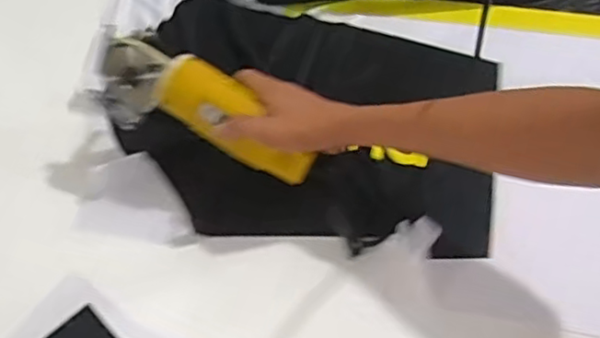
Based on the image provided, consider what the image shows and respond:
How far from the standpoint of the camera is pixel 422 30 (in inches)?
31.64

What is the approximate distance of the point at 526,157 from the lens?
1.689ft

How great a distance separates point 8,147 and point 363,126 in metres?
0.449

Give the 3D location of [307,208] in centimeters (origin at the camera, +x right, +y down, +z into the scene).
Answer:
(0.9, 3.9, 65.7)

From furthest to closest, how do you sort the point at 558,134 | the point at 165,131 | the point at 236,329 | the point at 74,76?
1. the point at 74,76
2. the point at 165,131
3. the point at 236,329
4. the point at 558,134

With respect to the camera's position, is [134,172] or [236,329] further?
[134,172]

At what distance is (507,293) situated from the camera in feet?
2.030

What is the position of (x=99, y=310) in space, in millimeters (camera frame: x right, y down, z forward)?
(-192, 135, 649)

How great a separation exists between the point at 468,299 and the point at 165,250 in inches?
12.13

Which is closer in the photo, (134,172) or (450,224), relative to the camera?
(450,224)

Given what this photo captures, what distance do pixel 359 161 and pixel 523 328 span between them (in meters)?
0.226

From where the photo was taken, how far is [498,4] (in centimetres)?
81.3

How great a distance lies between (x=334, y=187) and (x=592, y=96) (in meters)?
0.273

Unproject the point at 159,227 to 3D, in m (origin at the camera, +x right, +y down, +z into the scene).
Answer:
(-0.146, 0.059, 0.689)

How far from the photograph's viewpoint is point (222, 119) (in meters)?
0.639

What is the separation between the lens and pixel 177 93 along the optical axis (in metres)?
0.649

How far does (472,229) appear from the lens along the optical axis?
2.109 ft

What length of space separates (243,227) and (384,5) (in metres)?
0.357

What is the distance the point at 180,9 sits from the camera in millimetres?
865

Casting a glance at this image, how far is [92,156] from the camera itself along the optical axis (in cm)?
75.4

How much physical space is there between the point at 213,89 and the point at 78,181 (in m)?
0.207

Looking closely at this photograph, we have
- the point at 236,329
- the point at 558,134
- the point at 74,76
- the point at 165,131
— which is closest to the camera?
the point at 558,134

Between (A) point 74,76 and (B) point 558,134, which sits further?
(A) point 74,76
